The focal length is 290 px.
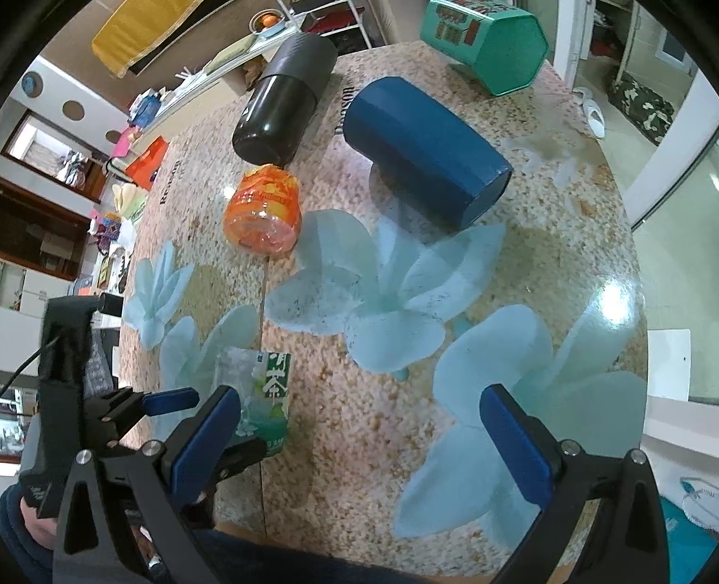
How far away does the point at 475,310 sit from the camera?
0.185 m

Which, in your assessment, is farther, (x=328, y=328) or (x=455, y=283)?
(x=328, y=328)

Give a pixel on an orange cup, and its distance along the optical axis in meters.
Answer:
(264, 217), 0.195 meters

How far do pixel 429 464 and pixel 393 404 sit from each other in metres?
0.053

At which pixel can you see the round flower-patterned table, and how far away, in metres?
(545, 248), 0.176 metres

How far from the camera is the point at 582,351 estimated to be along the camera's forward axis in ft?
0.495

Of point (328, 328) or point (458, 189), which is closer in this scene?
point (458, 189)

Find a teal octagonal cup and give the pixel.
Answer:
[484,39]

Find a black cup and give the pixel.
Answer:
[284,114]

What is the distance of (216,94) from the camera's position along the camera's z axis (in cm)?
136.8

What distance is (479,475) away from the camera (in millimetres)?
155

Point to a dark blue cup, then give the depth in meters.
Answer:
[425,151], 0.160 meters

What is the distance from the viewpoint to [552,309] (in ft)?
0.543

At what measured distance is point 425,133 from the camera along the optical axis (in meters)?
0.158

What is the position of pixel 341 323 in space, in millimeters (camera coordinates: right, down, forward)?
(-14, 24, 215)

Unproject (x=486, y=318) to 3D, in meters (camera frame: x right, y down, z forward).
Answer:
(0.087, 0.018, 0.181)

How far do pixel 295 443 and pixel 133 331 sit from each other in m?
0.316

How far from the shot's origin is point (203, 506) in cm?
8.3

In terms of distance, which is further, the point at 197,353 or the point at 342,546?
the point at 197,353

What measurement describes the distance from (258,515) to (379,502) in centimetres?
13.0

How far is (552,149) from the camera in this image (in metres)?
0.186

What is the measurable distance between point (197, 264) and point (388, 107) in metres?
0.257
